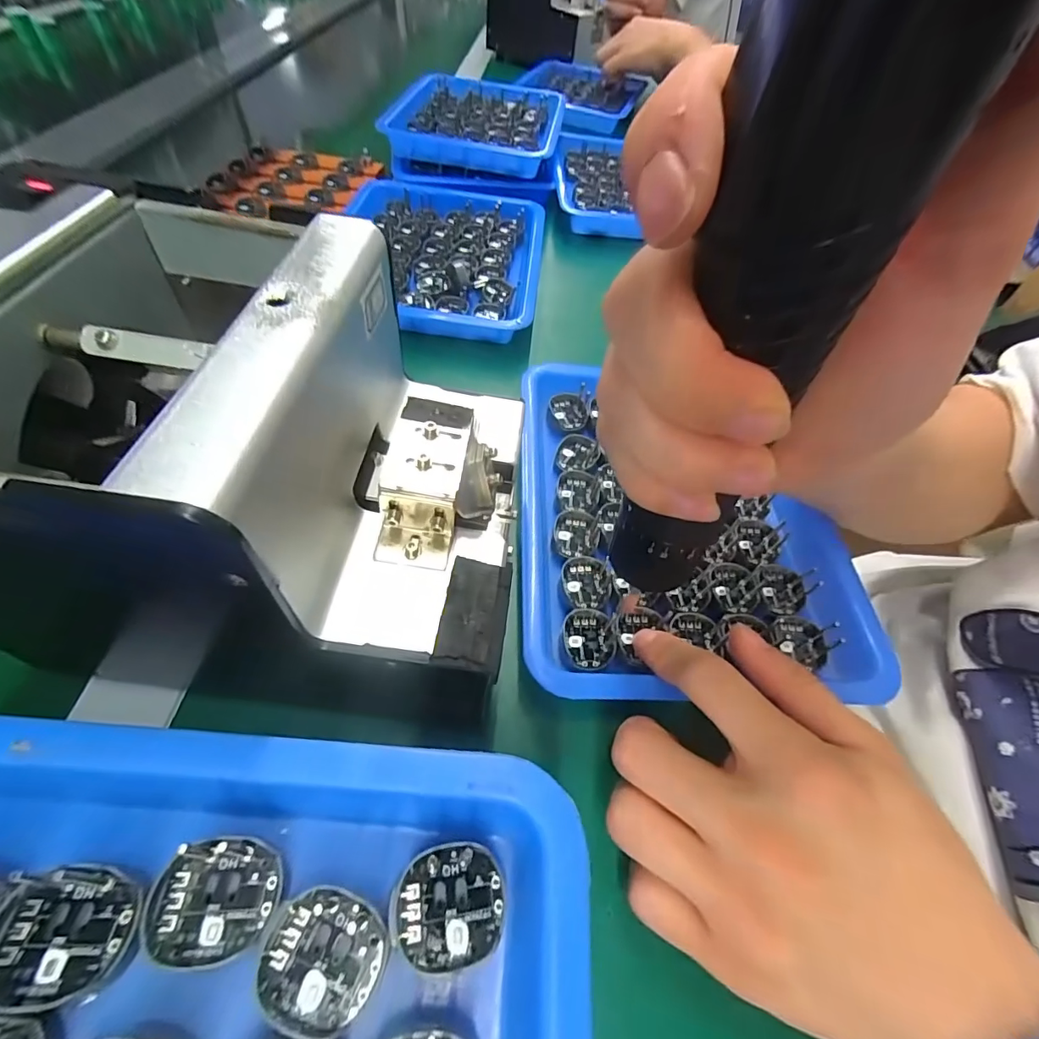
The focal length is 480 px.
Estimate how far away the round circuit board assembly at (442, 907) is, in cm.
12.0
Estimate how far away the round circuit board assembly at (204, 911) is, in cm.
11.5
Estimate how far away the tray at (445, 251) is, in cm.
41.2
